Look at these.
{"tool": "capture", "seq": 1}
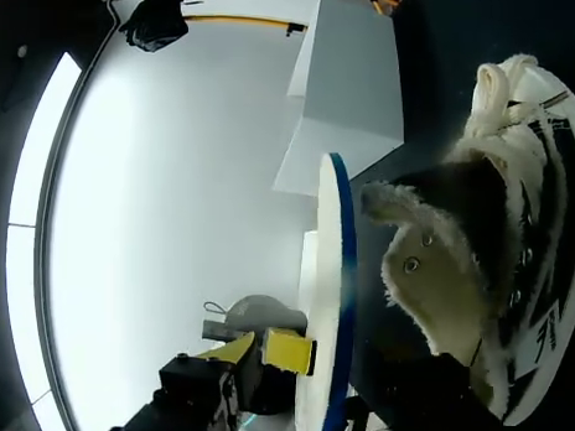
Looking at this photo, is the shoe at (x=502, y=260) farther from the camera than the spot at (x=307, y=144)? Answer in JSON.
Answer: {"value": false}
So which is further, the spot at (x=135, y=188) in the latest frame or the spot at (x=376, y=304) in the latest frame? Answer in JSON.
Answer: {"value": "spot at (x=135, y=188) in the latest frame"}
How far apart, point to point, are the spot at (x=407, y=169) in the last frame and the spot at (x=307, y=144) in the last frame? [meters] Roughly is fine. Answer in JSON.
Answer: {"value_m": 0.14}
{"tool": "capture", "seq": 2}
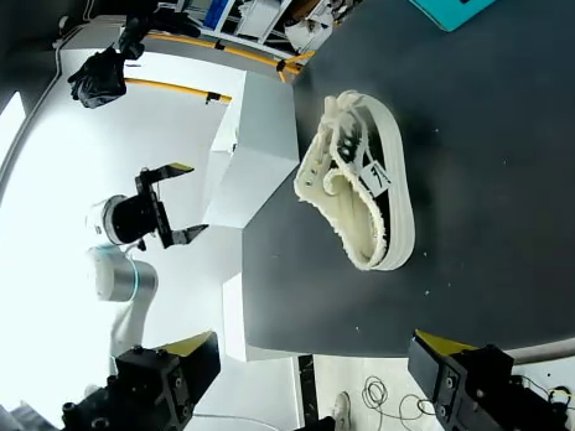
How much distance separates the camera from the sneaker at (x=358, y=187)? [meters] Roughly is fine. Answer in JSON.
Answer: {"value_m": 0.25}
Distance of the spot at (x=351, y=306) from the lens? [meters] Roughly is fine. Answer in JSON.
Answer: {"value_m": 0.34}
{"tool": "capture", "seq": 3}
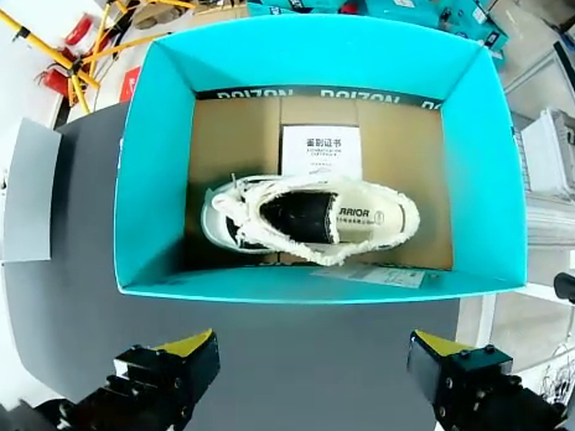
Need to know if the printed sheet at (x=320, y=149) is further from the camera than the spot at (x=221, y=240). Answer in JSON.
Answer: {"value": true}
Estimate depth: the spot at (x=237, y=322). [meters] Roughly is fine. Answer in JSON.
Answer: {"value_m": 0.34}
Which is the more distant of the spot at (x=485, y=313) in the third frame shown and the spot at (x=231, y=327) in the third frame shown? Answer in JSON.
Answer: {"value": "spot at (x=485, y=313) in the third frame shown"}
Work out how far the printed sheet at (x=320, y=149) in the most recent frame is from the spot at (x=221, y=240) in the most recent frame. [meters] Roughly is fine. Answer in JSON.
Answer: {"value_m": 0.18}
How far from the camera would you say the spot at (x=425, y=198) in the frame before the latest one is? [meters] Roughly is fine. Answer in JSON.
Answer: {"value_m": 0.26}
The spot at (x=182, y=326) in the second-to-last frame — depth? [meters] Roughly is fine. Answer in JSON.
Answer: {"value_m": 1.39}
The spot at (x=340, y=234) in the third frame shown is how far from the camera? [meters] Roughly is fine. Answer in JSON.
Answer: {"value_m": 0.31}
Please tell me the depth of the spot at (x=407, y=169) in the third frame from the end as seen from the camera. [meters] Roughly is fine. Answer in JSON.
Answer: {"value_m": 0.31}
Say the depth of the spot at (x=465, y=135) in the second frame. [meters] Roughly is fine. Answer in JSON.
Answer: {"value_m": 0.22}
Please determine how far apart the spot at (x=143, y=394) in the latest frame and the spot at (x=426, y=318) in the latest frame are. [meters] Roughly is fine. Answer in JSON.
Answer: {"value_m": 0.37}
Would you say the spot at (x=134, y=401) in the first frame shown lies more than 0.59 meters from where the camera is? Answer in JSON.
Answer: {"value": true}
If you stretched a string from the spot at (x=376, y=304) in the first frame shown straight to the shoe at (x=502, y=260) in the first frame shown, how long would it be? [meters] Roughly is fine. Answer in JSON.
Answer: {"value_m": 0.30}
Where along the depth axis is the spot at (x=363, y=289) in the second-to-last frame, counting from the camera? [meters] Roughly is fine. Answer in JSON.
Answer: {"value_m": 0.33}
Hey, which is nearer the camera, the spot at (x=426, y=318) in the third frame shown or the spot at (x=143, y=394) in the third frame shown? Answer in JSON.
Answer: {"value": "spot at (x=143, y=394) in the third frame shown"}
